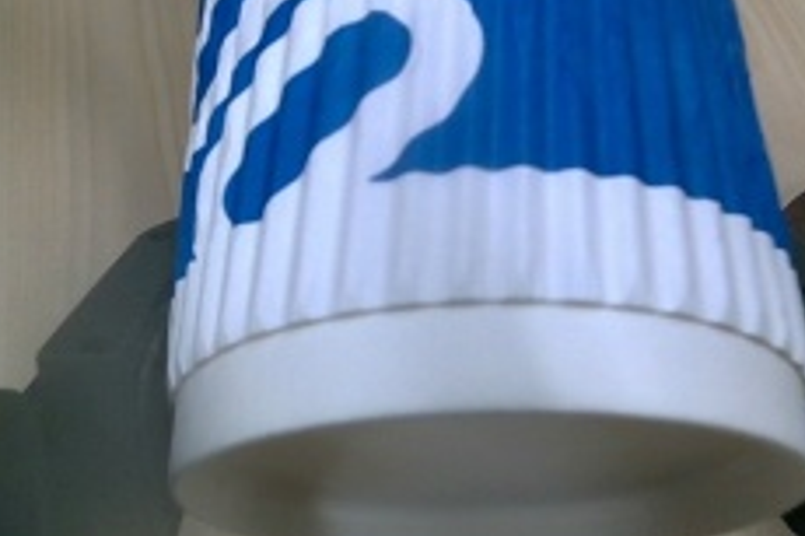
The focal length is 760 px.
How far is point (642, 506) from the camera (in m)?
0.08
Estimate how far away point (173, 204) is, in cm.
20.4
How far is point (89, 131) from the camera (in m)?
0.22
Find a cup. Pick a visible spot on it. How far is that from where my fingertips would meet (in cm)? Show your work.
Where the fingertips would meet: pixel (450, 260), depth ≈ 11.2 cm
Cup: pixel (491, 362), depth ≈ 5.2 cm
Forward = object depth − fingertip depth = 5.2 − 11.2 = -6.0 cm
Right of the fingertips ≈ -0.2 cm
Down from the fingertips ≈ 0.4 cm
Total distance = √(forward² + right² + down²) = √((-6.0)² + (-0.2)² + 0.4²) = 6.0 cm
